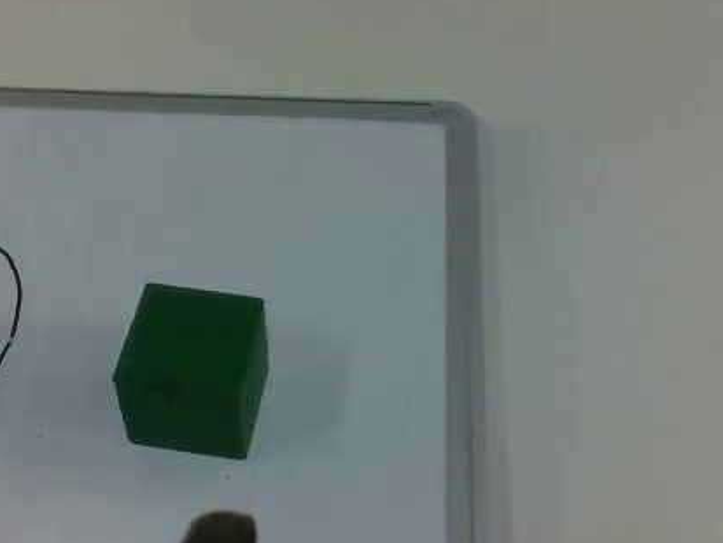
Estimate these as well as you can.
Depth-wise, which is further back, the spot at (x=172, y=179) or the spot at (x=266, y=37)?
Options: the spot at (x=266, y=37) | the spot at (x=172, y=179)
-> the spot at (x=266, y=37)
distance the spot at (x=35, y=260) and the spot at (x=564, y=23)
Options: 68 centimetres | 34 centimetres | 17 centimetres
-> 34 centimetres
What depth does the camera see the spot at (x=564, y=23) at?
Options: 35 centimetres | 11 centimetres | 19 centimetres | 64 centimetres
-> 64 centimetres
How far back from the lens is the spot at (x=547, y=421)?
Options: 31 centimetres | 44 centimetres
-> 44 centimetres
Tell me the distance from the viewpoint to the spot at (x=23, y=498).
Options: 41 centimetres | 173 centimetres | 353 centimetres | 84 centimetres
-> 41 centimetres
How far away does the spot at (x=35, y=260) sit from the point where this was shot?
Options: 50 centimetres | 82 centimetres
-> 50 centimetres
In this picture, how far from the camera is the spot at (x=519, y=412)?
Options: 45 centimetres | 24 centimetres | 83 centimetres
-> 45 centimetres
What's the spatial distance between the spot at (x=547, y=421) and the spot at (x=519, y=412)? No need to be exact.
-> 1 centimetre
